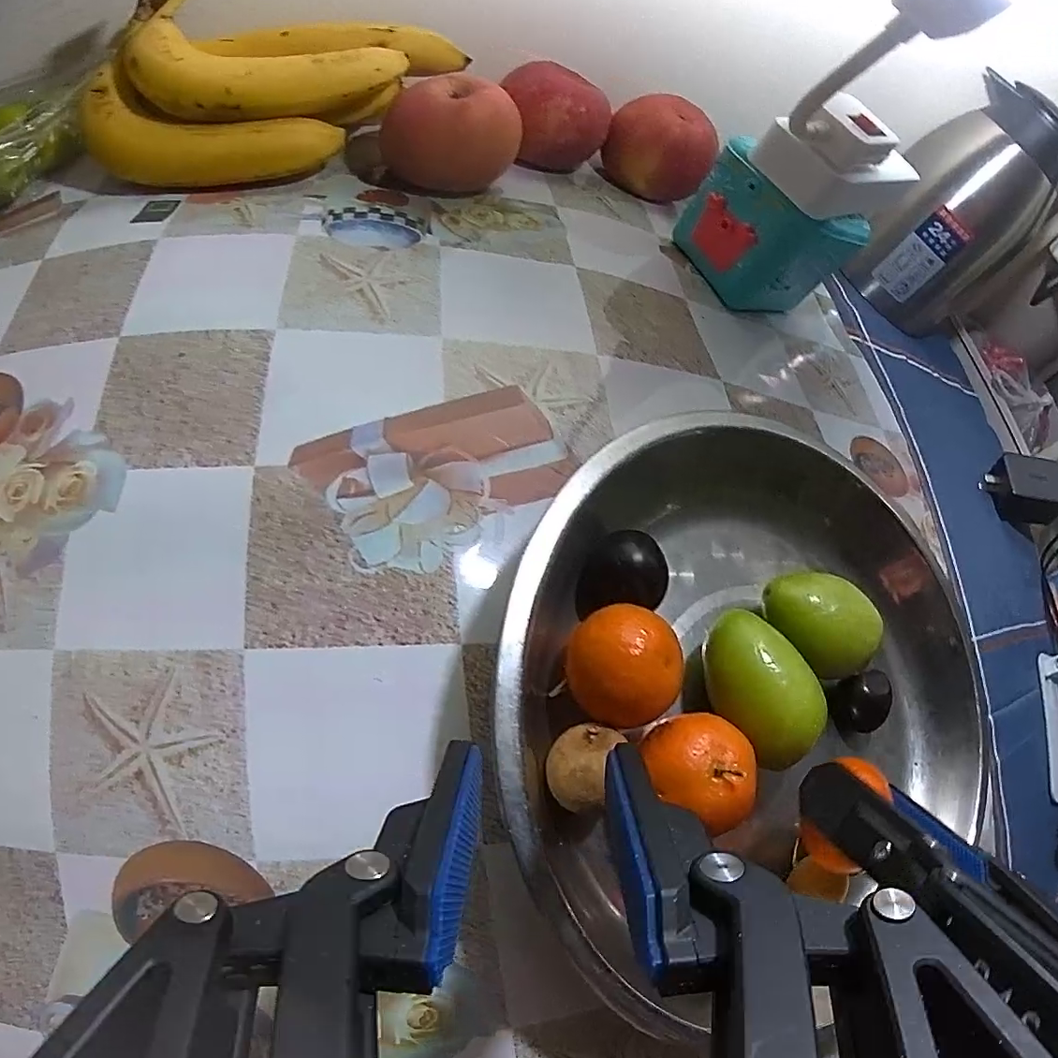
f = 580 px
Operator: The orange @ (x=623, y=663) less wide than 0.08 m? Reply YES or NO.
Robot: YES.
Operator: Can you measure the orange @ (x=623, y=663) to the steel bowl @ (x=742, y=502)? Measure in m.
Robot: 0.107 m.
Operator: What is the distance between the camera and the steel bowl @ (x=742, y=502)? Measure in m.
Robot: 0.224 m.
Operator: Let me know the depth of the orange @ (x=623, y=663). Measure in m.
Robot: 0.159 m.
